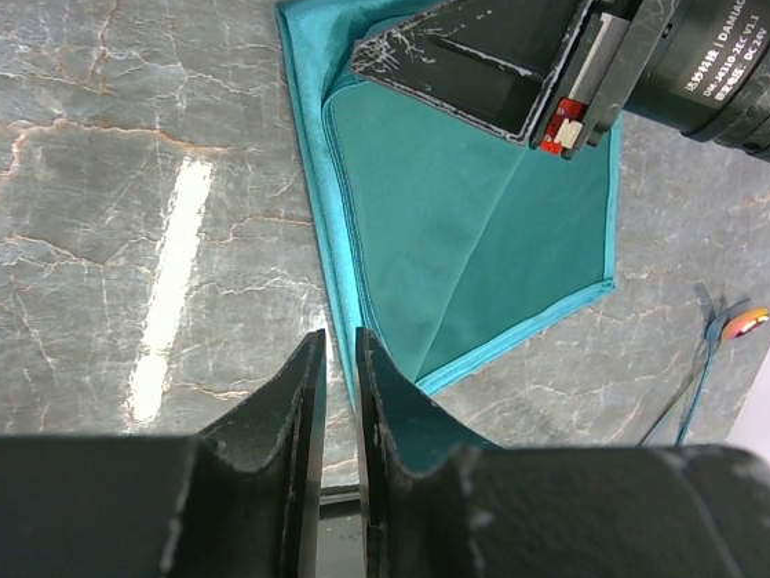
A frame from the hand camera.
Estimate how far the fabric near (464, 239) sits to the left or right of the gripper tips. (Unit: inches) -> Right: 3 in
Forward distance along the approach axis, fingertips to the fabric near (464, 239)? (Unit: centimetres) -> ~15 cm
